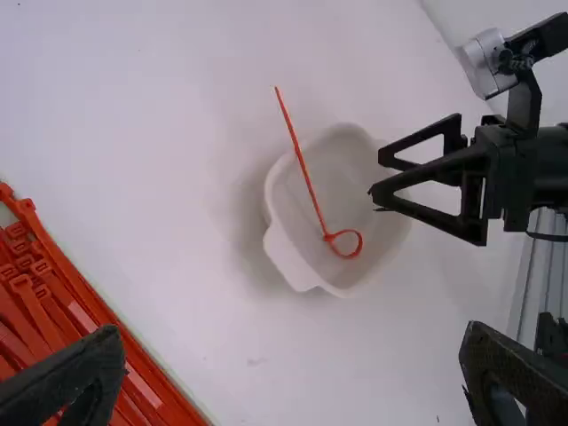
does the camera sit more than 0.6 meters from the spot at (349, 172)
No
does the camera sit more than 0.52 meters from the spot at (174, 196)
No
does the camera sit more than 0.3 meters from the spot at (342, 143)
Yes
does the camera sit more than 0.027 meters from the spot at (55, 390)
Yes
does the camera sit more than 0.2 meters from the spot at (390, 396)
Yes
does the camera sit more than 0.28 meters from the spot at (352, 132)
Yes
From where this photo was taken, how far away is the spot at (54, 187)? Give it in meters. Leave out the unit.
0.237
